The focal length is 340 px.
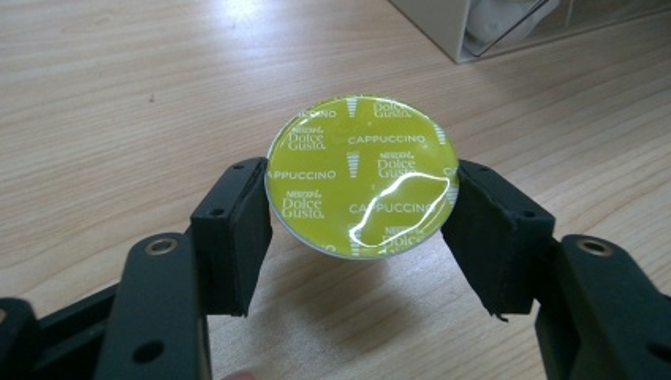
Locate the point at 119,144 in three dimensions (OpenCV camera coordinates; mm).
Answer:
(-102, -21, 161)

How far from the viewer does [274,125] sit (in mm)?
172

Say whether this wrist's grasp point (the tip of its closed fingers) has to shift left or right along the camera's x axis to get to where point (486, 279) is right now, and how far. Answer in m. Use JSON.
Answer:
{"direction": "right", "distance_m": 0.026}

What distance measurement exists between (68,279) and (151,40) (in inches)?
6.00

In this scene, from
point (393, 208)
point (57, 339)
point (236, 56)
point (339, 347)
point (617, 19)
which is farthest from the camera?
point (617, 19)

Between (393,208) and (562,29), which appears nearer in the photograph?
(393,208)

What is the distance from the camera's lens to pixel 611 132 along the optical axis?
0.181 metres

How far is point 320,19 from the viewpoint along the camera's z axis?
23.2 centimetres

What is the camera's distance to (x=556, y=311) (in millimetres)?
68

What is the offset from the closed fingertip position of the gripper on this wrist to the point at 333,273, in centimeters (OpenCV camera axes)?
(-1.1, 2.9, 1.8)

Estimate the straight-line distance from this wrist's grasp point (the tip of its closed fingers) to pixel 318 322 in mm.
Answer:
47

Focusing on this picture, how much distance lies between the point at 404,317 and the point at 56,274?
12.7 centimetres

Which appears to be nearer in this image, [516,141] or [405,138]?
[405,138]

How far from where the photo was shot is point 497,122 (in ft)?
0.596

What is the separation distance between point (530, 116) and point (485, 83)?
0.033 m

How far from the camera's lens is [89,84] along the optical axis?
0.184m

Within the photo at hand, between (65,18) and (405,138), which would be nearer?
(405,138)

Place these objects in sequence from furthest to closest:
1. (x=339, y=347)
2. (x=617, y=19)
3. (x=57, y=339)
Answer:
(x=617, y=19) → (x=339, y=347) → (x=57, y=339)

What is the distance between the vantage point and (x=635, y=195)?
0.158 metres

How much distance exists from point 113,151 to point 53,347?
4.73 inches

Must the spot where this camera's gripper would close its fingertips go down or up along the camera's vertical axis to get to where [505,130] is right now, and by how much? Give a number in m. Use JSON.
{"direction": "up", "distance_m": 0.033}

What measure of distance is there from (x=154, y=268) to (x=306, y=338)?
0.223 feet

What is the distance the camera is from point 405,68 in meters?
0.205

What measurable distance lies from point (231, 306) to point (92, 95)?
0.542 feet

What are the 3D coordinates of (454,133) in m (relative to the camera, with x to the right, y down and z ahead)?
(0.061, -0.029, 0.175)

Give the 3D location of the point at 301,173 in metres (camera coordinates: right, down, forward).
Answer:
(-0.009, -0.004, 0.089)

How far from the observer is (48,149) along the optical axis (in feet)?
0.515
